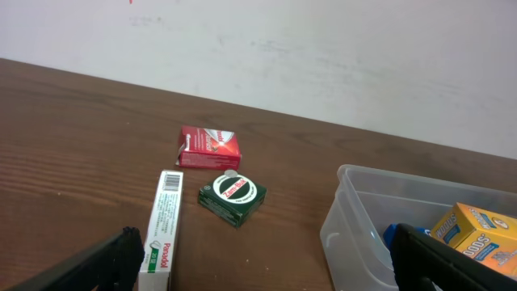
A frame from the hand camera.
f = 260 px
Which of the yellow box at pixel x=478, y=231 and the dark green box at pixel x=232, y=196 is closer to the fingertips?
the dark green box
The gripper must shift which way to line up with the white Panadol box at pixel x=162, y=229, left or right?
left
Looking at the gripper, is the red box at pixel x=208, y=146 off to its left or its right?
left
How far does the red box at pixel x=208, y=146 lie from the point of view of this shot?
approximately 38.5 cm
Along the tool's pointing axis, how far past the tip is the white Panadol box at pixel x=162, y=229?
approximately 10.0 cm
